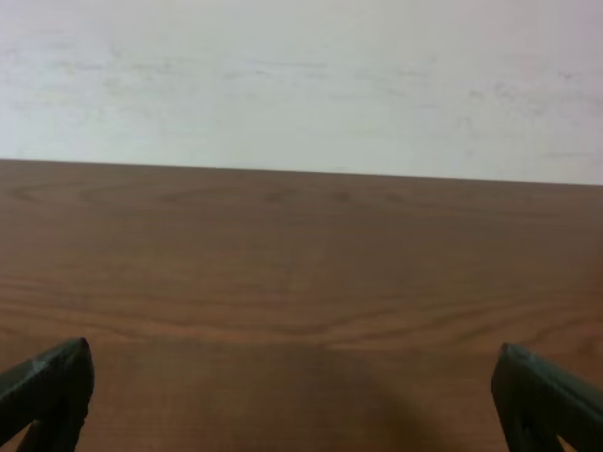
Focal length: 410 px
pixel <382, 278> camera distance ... 404mm
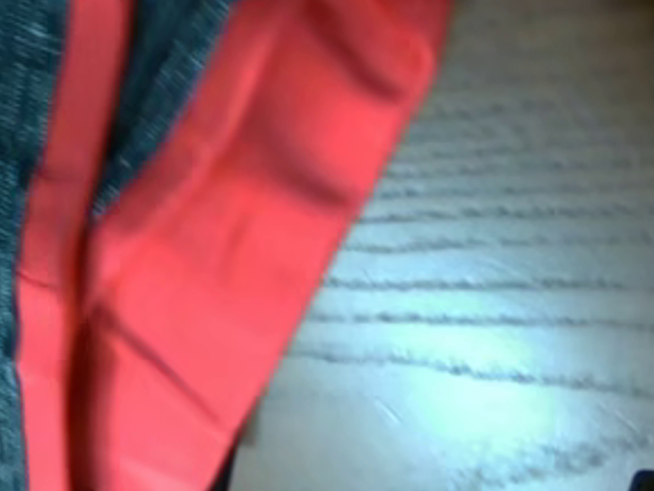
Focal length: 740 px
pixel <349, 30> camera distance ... 107mm
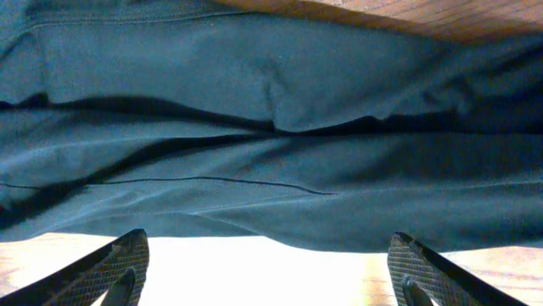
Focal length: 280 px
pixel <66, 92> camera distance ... 176mm
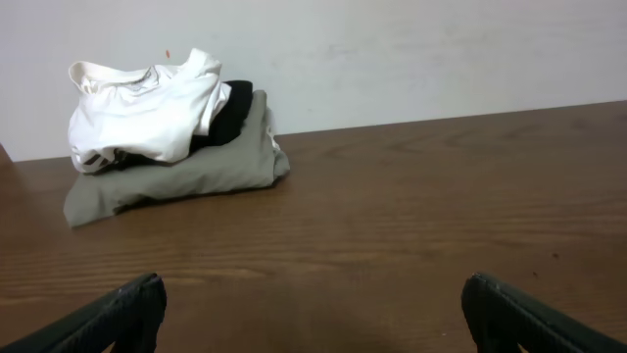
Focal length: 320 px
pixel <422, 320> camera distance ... 267mm
